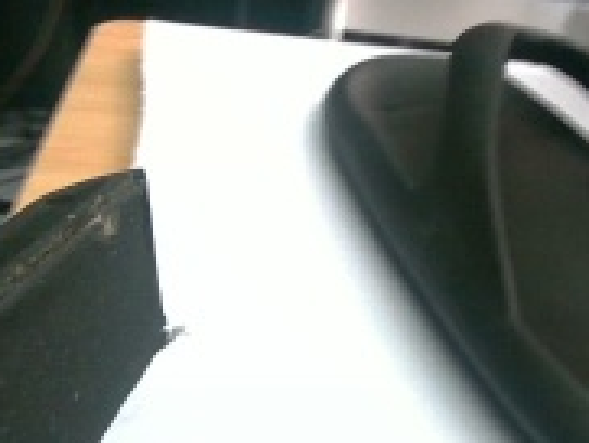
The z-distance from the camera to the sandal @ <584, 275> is 20.6 cm.
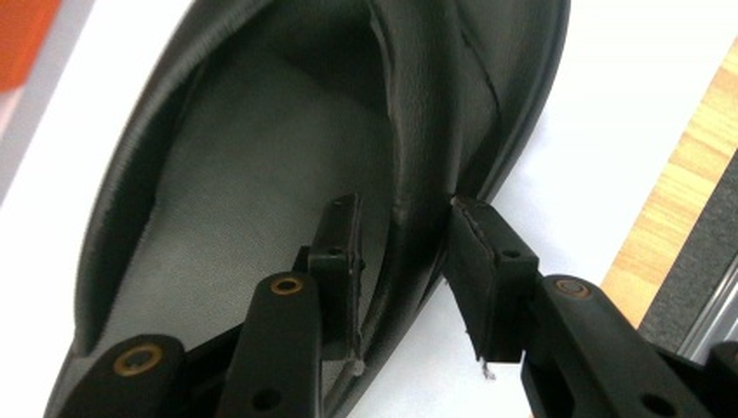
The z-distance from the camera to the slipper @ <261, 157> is 13.6 cm.
